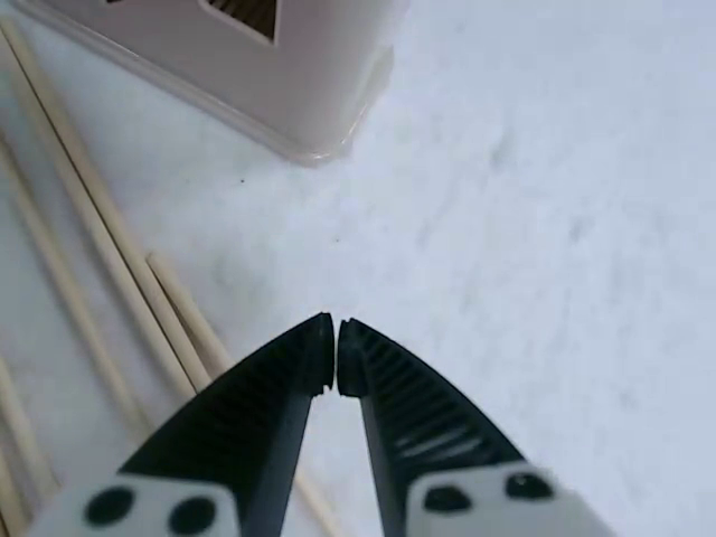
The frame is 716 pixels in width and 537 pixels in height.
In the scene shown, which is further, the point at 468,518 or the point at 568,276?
the point at 568,276

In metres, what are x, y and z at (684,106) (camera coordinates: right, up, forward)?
(0.163, 0.076, 0.250)

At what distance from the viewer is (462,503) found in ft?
0.240

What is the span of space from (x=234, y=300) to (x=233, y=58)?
0.081m

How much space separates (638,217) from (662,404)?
0.081 meters

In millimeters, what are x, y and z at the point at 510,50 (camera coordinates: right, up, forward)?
(73, 97, 236)

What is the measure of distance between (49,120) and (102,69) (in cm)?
2.7

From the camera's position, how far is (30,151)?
179mm

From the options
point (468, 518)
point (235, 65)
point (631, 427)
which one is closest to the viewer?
point (468, 518)

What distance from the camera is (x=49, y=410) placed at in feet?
0.529

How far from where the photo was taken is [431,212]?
0.207 m

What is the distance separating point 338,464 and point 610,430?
109mm

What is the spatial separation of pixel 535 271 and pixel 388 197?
6.8cm

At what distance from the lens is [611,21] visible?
0.254 m

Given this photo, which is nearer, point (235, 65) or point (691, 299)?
point (235, 65)

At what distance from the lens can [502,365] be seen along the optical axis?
198 millimetres

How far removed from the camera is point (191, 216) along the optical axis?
186 mm

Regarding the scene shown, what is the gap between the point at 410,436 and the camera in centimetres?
8.9

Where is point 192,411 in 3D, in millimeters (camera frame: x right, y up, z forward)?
(-30, -28, 96)

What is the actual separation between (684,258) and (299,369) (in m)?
0.200

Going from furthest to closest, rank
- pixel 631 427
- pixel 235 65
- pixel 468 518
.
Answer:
pixel 631 427, pixel 235 65, pixel 468 518

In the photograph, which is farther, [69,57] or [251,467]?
[69,57]

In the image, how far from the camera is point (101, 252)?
176mm
